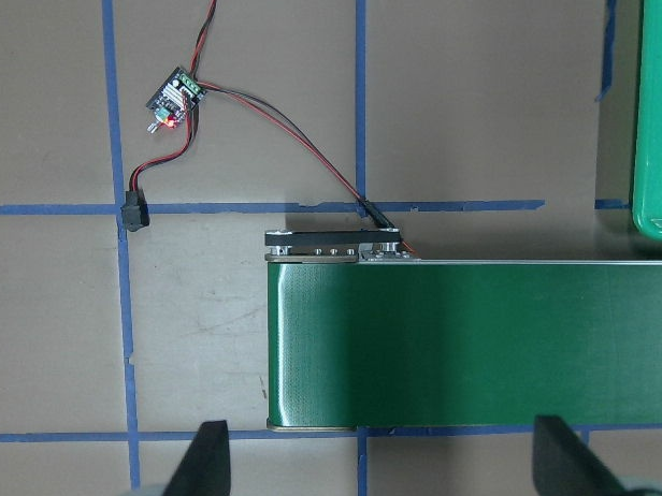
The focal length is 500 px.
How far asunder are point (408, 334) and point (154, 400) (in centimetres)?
27.6

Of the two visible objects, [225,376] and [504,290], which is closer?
[504,290]

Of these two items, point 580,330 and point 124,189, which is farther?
point 124,189

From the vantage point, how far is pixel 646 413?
0.450 metres

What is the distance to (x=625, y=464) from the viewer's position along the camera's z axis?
0.528 meters

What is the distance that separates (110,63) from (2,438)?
399mm

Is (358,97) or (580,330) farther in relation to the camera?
(358,97)

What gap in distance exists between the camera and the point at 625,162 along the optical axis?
49.6 centimetres

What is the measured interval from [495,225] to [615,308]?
0.430 ft

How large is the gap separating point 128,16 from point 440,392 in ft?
1.488

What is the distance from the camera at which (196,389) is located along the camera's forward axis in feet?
1.693

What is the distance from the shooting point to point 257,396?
1.697 feet

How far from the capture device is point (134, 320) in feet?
1.664

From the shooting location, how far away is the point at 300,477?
1.731ft

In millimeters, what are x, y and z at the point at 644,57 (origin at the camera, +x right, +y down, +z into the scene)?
(300, -183, 472)

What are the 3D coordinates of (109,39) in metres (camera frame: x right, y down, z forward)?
(-0.211, -0.199, 0.477)

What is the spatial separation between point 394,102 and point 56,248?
1.195 feet

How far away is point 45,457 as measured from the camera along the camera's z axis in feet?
1.712

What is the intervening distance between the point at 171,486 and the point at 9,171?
48.6cm

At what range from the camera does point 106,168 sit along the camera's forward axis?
0.490 m

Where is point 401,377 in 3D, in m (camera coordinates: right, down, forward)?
(0.062, 0.115, 0.440)
